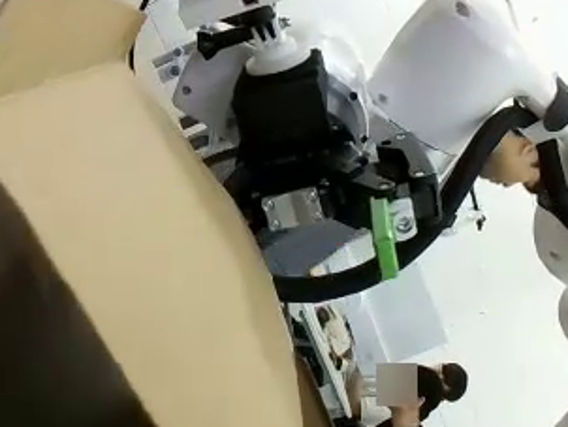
> Compute the depth of pixel (523, 412) in camera coordinates. (Unit: mm)
Estimated at 3154 millimetres.
> Looking at this photo, what's the depth of pixel (345, 363)? (Unit: mm)
Pixel (345, 363) sits about 2588 millimetres away.
> How far does the camera sit from pixel (252, 254)? (Unit: mm)
About 331 millimetres.
